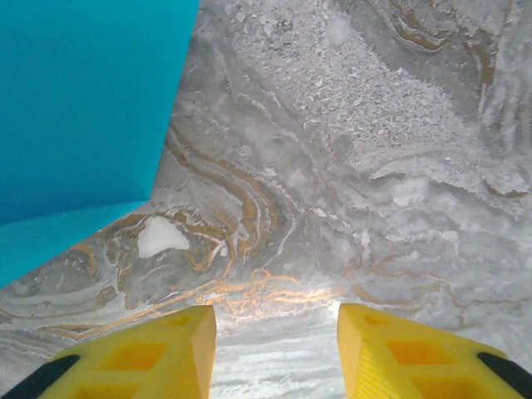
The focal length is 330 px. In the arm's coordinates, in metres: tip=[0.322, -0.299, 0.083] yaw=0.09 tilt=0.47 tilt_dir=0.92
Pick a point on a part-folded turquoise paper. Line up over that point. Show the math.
Part-folded turquoise paper: at (91, 68)
Going straight down, the gripper lands at: (230, 260)
Gap right in the image ≈ -0.054 m
Gap up in the image ≈ 0.083 m
Image right, in the arm's axes = (cos(yaw), sin(yaw)) = (cos(0.09), sin(0.09)) = (0.996, 0.090)
Image up, in the arm's axes = (-sin(yaw), cos(yaw)) = (-0.090, 0.996)
Move = gap right × image right + gap up × image up = -0.054 × (0.996, 0.090) + 0.083 × (-0.090, 0.996) = (-0.061, 0.078) m
Target = tip + move = (0.322, -0.299) + (-0.061, 0.078) = (0.261, -0.221) m
Distance to move = √((-0.061)² + 0.078²) = 0.099 m
Already lined up (within 0.02 m)? 0.099 ≥ 0.02, so no
